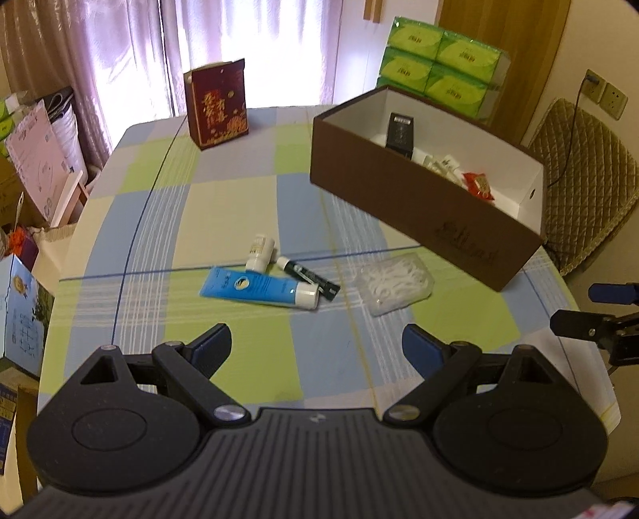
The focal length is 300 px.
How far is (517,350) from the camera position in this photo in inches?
3.22

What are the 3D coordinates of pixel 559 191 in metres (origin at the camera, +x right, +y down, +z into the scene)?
(0.728, -0.196, 0.657)

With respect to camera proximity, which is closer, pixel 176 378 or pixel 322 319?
pixel 176 378

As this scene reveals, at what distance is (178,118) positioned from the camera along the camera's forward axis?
0.579 m

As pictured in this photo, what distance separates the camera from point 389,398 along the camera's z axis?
0.267 metres

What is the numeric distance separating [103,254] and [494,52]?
73.8 cm

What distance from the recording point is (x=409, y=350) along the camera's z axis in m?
0.126

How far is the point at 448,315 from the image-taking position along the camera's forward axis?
0.331 m

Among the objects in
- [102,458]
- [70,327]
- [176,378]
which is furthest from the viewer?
[70,327]

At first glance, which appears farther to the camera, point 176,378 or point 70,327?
point 70,327

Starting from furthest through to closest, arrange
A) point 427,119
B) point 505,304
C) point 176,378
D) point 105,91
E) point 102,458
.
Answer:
1. point 105,91
2. point 427,119
3. point 505,304
4. point 176,378
5. point 102,458

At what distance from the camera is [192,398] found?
0.064 meters

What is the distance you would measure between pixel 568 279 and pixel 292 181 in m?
0.916

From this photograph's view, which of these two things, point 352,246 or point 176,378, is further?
point 352,246

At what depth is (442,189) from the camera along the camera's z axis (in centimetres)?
31.8

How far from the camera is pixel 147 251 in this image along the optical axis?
356mm

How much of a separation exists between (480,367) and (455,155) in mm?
519

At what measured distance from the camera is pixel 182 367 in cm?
7.8

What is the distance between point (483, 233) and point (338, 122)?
26.7 cm

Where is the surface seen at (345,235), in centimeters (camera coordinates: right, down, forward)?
(3.8, -2.7, 39.7)

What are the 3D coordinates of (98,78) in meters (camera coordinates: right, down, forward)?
(-1.043, -0.850, 0.934)

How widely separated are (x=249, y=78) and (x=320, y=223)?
47.01 inches

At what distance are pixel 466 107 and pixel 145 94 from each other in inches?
53.56
